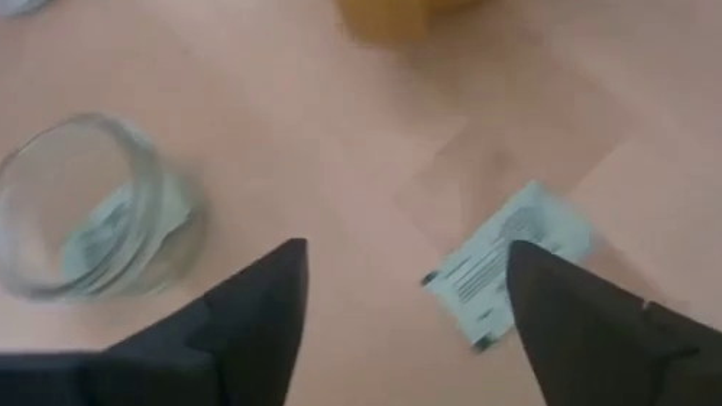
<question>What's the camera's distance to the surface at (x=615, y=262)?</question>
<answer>I'd say 16.9cm.</answer>
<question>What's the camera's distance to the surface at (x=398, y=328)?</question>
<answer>I'd say 18.0cm.</answer>
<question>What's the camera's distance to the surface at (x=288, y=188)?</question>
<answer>I'd say 20.8cm.</answer>
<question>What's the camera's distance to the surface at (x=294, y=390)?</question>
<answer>I'd say 18.3cm.</answer>
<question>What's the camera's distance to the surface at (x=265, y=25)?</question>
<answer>I'd say 23.8cm.</answer>
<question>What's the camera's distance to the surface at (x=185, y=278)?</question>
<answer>I'd say 20.6cm.</answer>
